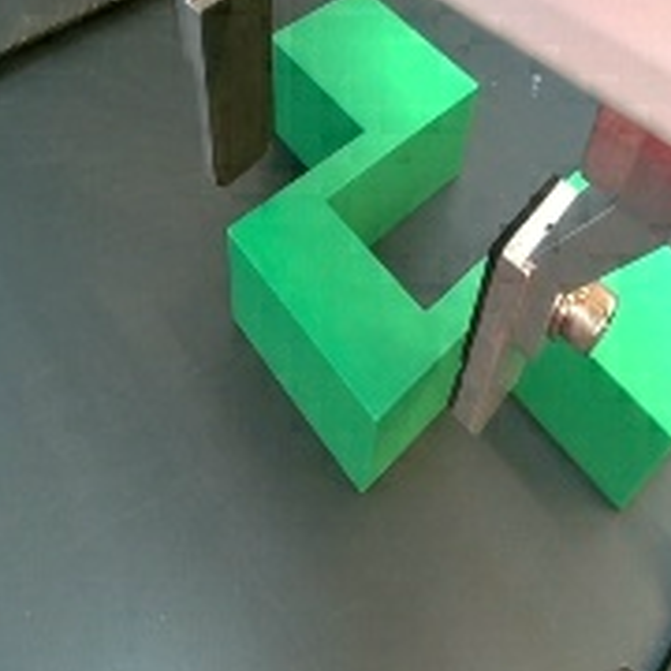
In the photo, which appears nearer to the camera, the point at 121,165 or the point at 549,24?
the point at 549,24

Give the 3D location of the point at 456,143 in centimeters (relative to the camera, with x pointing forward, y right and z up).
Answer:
(21.6, 4.4, 5.2)

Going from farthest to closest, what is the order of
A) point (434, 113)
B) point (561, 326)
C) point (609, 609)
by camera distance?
1. point (434, 113)
2. point (609, 609)
3. point (561, 326)

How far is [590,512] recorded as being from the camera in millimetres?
166

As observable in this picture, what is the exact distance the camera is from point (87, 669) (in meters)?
0.13

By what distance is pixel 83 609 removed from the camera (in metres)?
0.14

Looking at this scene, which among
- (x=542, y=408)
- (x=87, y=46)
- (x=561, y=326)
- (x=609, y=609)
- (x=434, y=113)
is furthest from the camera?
(x=87, y=46)

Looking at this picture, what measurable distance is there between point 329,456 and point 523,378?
6.1cm

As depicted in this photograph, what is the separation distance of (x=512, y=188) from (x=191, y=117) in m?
0.13

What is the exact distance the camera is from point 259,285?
0.529 feet

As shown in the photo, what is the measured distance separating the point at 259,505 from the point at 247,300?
4.5 cm

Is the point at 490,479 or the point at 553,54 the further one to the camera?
the point at 490,479

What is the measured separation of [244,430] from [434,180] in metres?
0.10

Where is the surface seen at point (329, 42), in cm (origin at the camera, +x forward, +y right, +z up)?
(21.1, -0.2, 7.8)

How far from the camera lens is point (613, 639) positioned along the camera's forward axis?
0.491 feet

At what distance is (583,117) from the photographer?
25.3 centimetres

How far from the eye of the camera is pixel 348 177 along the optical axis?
17.9cm

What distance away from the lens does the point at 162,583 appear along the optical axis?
146mm

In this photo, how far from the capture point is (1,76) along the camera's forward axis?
0.24m

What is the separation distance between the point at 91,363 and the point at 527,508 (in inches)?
5.22

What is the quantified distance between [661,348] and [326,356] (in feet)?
0.29

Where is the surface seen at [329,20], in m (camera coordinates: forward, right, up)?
(0.218, -0.002, 0.086)
